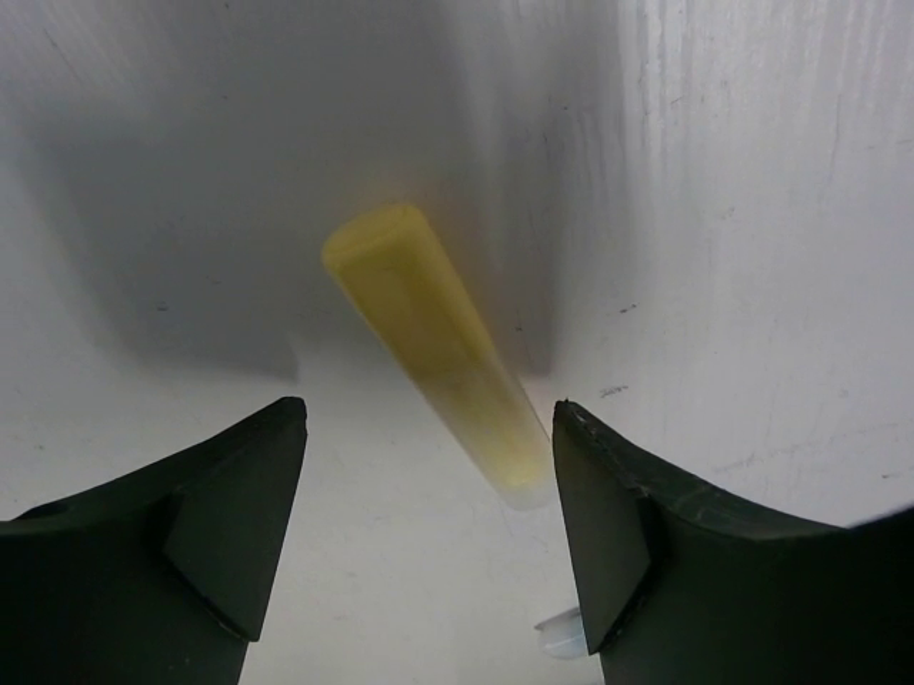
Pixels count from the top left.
1. Tell me the width of the yellow highlighter in the real world. (in meters)
The real width of the yellow highlighter is roughly 0.022 m.
